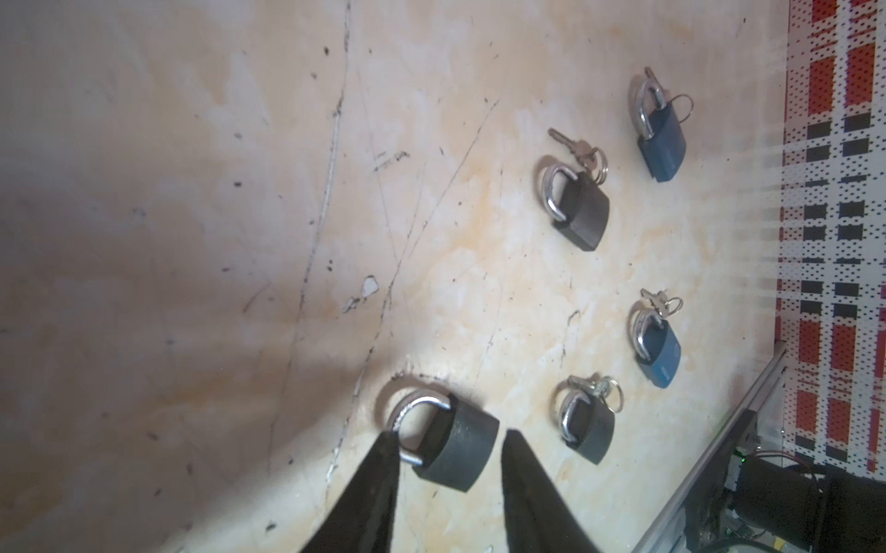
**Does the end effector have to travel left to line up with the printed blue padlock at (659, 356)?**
no

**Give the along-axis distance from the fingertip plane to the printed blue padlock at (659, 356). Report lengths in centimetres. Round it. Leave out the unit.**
11

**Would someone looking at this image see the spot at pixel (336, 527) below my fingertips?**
yes

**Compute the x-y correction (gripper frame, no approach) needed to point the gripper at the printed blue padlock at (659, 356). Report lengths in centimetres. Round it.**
15 to the right; 6 down

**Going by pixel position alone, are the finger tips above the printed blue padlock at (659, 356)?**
no

